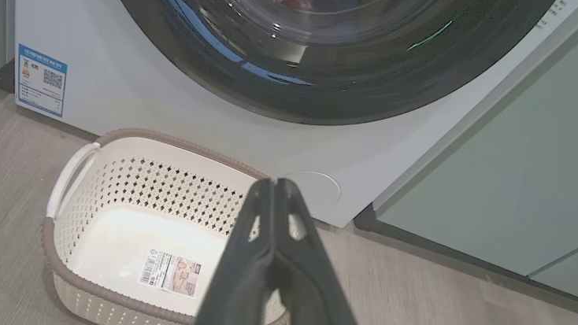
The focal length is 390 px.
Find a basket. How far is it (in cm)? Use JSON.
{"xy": [98, 186], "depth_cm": 52.6}
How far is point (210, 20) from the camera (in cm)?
45.8
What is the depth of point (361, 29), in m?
0.481
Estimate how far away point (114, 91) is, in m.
0.565
